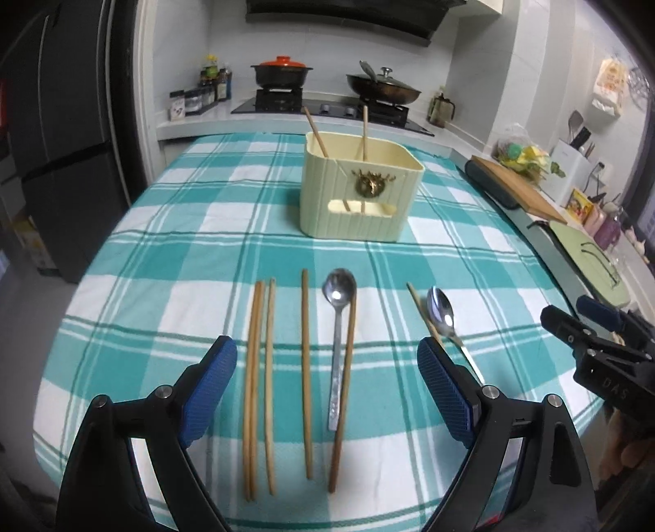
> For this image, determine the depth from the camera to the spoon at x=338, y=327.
263 millimetres
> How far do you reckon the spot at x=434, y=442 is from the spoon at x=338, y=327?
157 millimetres
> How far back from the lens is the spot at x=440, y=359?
90 millimetres
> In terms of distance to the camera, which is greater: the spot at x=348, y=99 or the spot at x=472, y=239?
the spot at x=348, y=99
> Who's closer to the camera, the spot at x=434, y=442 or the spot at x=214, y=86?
the spot at x=434, y=442
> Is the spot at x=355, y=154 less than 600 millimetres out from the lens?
yes
